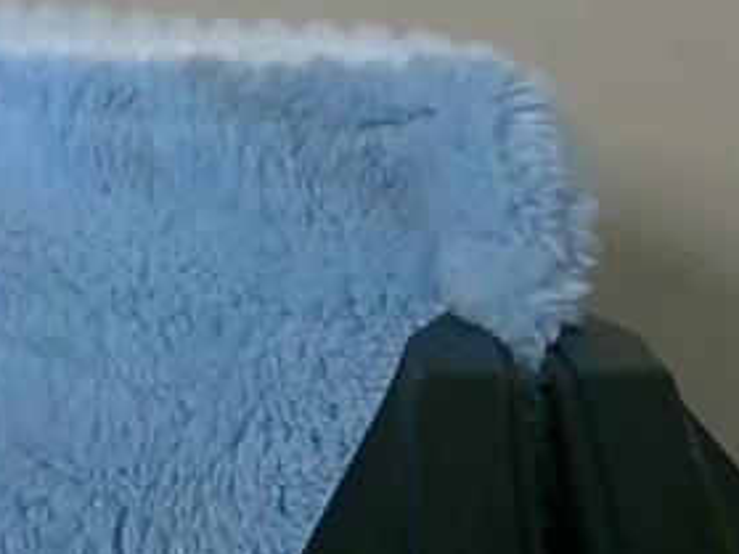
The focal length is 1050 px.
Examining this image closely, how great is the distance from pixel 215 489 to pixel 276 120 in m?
0.037

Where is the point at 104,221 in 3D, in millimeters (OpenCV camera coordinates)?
(-29, -6, 115)

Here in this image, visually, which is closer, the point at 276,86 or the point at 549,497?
the point at 549,497

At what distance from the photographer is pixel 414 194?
100 millimetres

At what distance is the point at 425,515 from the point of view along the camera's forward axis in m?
0.067

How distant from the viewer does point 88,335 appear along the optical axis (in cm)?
11.2

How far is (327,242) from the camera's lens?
0.105 metres

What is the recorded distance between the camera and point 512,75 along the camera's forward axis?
9.7 centimetres

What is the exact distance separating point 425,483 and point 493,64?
1.76 inches

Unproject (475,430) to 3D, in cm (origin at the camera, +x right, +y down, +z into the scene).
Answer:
(0.7, 1.1, 7.2)

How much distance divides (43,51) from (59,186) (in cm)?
1.6

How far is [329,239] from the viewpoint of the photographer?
0.105 m

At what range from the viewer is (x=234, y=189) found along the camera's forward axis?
110 mm

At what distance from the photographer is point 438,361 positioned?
0.261 ft

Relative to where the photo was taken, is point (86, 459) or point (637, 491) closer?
point (637, 491)

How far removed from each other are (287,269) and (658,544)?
2.05 inches

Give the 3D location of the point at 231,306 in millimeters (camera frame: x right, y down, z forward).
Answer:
(-14, 3, 108)

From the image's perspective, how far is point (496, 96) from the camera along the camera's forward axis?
0.315ft
